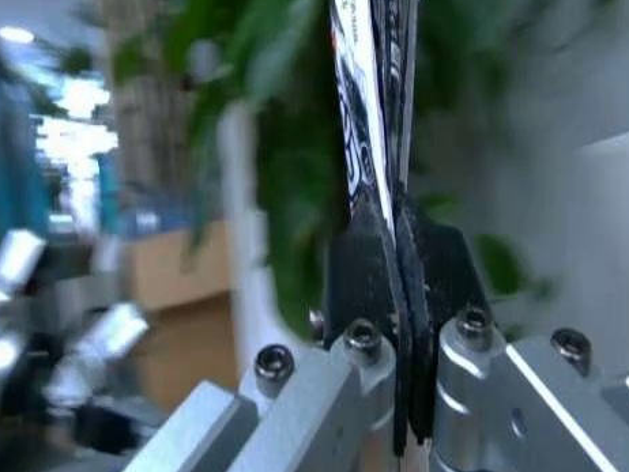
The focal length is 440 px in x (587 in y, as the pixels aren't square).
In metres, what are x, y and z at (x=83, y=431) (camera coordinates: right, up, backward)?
(-0.217, -0.139, -0.432)

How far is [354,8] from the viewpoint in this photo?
0.14 meters

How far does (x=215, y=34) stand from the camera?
2.312 feet

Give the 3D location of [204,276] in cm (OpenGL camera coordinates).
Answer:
(-31.9, -9.0, -132.5)

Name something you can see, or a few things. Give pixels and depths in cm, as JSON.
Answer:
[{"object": "flat printed wrapper", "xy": [364, 36], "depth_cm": 13.7}]

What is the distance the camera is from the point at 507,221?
1.05m

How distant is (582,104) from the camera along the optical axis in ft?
2.74

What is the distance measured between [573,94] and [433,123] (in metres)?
0.45

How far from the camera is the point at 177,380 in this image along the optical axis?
1.34m

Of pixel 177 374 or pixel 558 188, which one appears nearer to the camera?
pixel 558 188

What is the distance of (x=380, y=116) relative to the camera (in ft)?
0.45

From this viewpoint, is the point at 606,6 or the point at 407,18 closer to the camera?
the point at 407,18

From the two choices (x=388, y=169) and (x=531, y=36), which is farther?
(x=531, y=36)

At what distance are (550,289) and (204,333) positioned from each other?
96.2cm

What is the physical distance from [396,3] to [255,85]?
1.451 ft

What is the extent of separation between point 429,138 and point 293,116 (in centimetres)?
69.0

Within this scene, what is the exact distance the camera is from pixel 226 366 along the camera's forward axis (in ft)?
4.54

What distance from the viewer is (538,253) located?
978 millimetres
